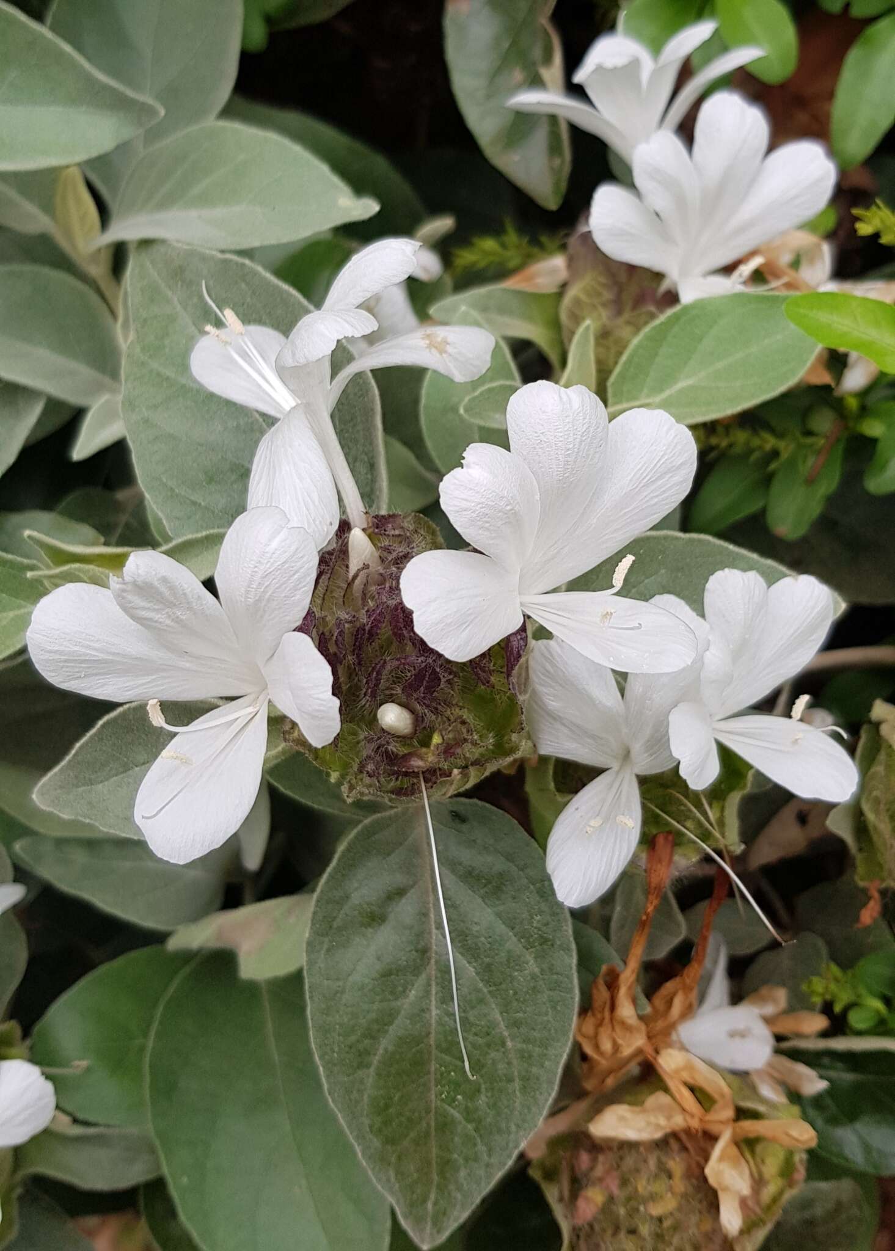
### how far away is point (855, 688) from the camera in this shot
About 0.289 m

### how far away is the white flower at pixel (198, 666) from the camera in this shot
About 0.201 m

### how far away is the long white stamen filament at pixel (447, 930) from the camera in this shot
About 0.228 m

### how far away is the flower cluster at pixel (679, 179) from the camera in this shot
About 0.248 m

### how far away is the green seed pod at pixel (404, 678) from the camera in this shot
About 0.203 m

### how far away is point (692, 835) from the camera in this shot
About 0.227 m

